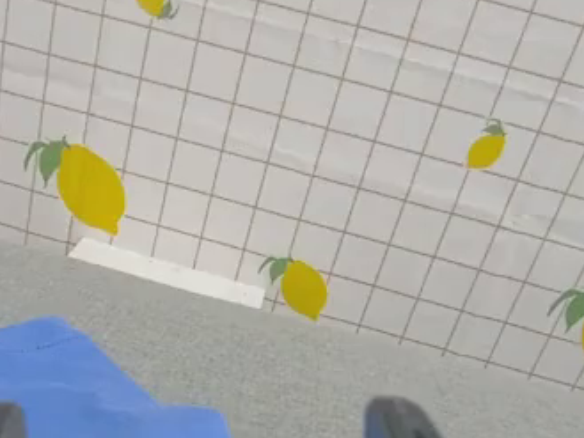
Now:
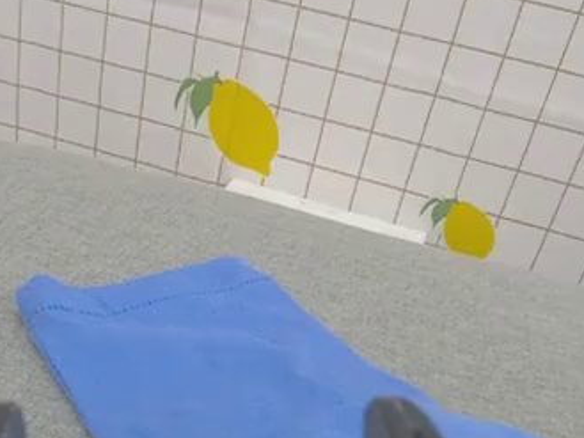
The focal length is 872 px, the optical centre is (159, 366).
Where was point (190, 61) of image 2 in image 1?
[38, 125]
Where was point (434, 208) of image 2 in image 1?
[271, 266]
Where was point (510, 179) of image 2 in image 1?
[337, 240]
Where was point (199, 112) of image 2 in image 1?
[48, 174]
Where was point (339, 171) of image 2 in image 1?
[183, 231]
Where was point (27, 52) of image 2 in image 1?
out of view
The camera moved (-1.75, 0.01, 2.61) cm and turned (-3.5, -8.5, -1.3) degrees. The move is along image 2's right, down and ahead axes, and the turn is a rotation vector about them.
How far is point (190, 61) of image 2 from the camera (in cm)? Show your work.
Match in image 1: (38, 125)
Lens distortion: small
With the camera's turn undone = (38, 125) rotated by (3.5, 8.5, 1.3) degrees = (173, 68)
Shift in x = 173 - 190 = -17 px
Pixels from centre = 173 - 159 = 14 px
Depth = (focal length * move right - pixels from centre * move ahead) / shift = (872 * (-1.75) - 14 * 2.61) / (-17) = (-1526 - 36.54) / (-17) = -1562.54 / (-17) = 91.9 cm
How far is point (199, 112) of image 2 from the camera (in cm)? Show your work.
Match in image 1: (48, 174)
Lens distortion: small
With the camera's turn undone = (48, 174) rotated by (3.5, 8.5, 1.3) degrees = (182, 118)
Shift in x = 182 - 199 = -17 px
Pixels from centre = 182 - 159 = 23 px
Depth = (focal length * move right - pixels from centre * move ahead) / shift = (872 * (-1.75) - 23 * 2.61) / (-17) = (-1526 - 60.03) / (-17) = -1586.03 / (-17) = 93.3 cm
